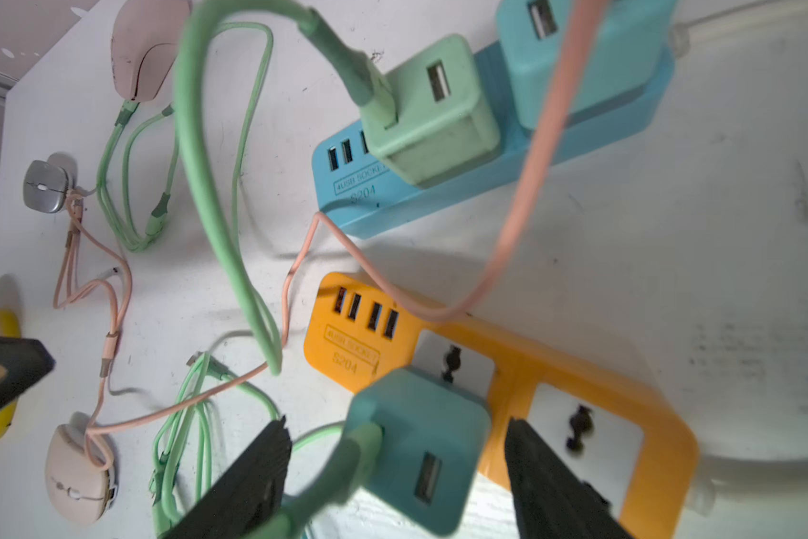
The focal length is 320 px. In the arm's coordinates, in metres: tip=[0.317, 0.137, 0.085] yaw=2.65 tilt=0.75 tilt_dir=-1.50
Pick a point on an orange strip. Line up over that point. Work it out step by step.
Orange strip: pixel (352, 348)
Going straight down, the gripper lands at: (400, 437)
Gap right in the image ≈ -0.048 m
Gap up in the image ≈ 0.017 m
Image right, in the arm's axes = (cos(yaw), sin(yaw)) = (cos(2.65), sin(2.65)) = (-0.882, 0.472)
Image up, in the arm's axes = (-sin(yaw), cos(yaw)) = (-0.472, -0.882)
Move = gap right × image right + gap up × image up = -0.048 × (-0.882, 0.472) + 0.017 × (-0.472, -0.882) = (0.034, -0.038) m
New position = tip + move = (0.317, 0.137) + (0.034, -0.038) = (0.351, 0.099) m
Length of the move = √(0.034² + (-0.038)²) = 0.051 m
Lined up before the move (within 0.02 m)? 0.051 ≥ 0.02, so no
